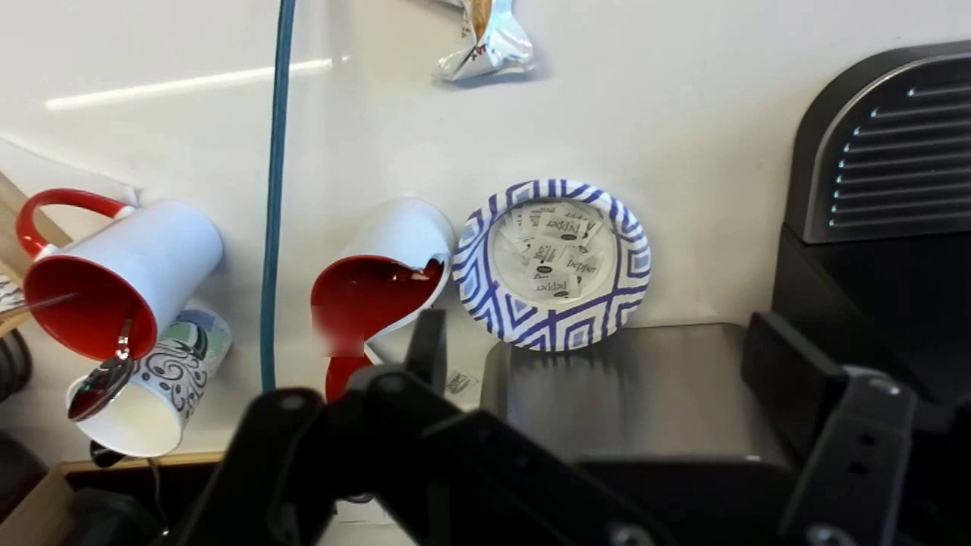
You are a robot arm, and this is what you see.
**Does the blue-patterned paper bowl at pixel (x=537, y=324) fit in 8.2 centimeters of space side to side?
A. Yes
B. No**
B

